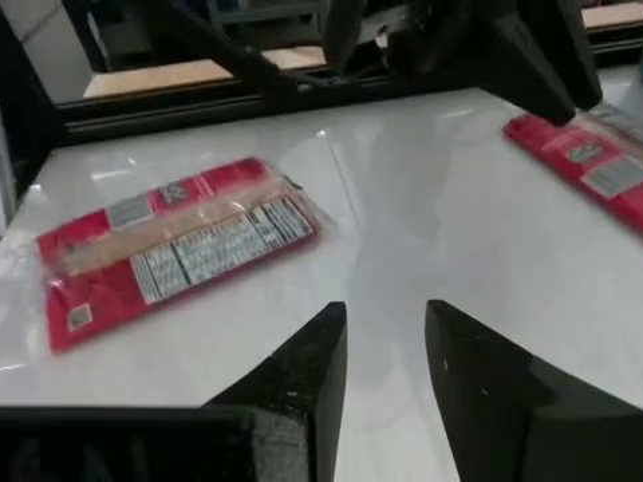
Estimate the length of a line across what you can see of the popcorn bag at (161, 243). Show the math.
Real span ~ 16.4 cm
Edge pixels: (46, 294), (294, 185)
Span in pixels = sqrt((294 - 46)**2 + (294 - 185)**2) = 271 px
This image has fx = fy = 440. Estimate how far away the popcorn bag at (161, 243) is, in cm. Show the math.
Distance from the camera = focal length * real span / span in pixels = 440 * 16.4 / 271 = 26.6 cm
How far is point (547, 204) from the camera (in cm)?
29.5
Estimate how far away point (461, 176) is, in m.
0.32
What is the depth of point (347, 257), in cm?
26.8
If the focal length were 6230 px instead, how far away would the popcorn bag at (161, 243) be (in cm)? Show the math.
Distance from the camera = focal length * real span / span in pixels = 6230 * 16.4 / 271 = 377.0 cm
